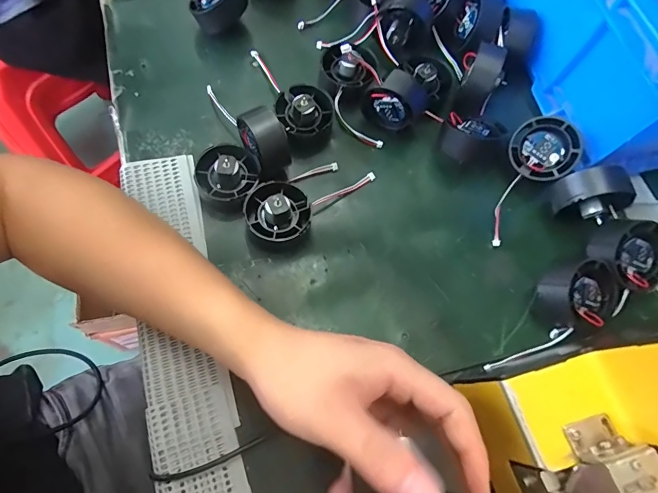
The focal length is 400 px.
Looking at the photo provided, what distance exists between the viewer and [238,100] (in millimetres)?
367

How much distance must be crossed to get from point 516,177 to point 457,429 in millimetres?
233

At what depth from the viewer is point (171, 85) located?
0.380 m

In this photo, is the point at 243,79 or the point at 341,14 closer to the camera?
the point at 243,79

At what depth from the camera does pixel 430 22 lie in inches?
15.23

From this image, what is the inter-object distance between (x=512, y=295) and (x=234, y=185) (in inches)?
9.44

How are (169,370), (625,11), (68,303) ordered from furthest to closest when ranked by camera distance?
1. (68,303)
2. (625,11)
3. (169,370)

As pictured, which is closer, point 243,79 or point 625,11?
point 625,11

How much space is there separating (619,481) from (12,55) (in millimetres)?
932

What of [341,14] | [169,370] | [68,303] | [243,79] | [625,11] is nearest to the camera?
[169,370]

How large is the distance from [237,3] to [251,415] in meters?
0.353

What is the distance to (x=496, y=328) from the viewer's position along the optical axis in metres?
0.322

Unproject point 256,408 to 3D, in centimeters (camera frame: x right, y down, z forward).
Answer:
(-5.1, 11.2, 27.6)

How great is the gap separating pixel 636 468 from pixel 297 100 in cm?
31.7

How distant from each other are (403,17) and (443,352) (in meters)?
0.306

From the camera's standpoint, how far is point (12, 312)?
0.990m

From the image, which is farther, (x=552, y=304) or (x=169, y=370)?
(x=552, y=304)

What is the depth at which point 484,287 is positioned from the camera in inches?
13.19

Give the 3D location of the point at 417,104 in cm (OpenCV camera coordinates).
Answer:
(7.3, -11.9, 34.3)

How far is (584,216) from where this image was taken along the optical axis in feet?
1.100

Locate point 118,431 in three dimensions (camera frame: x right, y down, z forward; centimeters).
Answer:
(-21.9, 19.3, 40.2)

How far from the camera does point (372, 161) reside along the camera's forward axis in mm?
368

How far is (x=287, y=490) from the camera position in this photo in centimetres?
26.8
